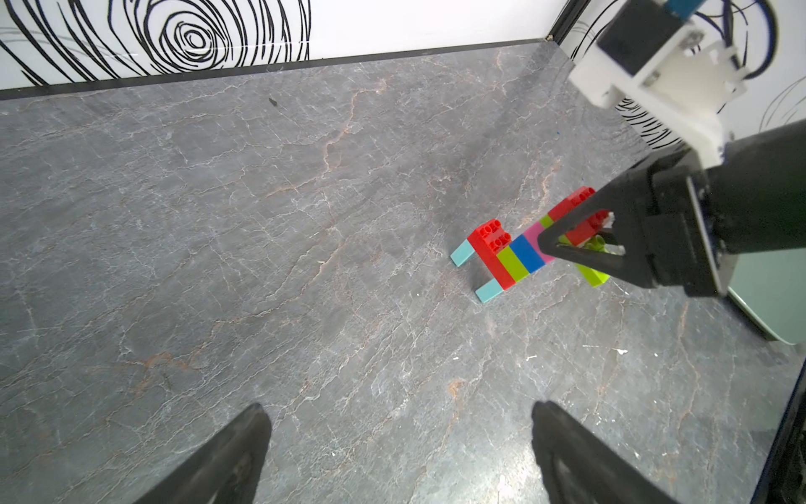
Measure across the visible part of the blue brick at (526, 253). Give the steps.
True size ≈ 3.1 cm
Endpoints: (515, 239), (537, 268)
Size in pixels = √((537 − 515)² + (268 − 239)²) = 36 px
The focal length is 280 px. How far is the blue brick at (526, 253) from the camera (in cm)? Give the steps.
Distance = focal length × true size ÷ size in pixels = 280 × 3.1 ÷ 36 = 24.1 cm
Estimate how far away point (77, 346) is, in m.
0.213
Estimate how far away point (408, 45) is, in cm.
50.5
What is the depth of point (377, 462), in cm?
23.5
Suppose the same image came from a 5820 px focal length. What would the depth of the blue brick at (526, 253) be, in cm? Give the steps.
Distance = focal length × true size ÷ size in pixels = 5820 × 3.1 ÷ 36 = 501.2 cm
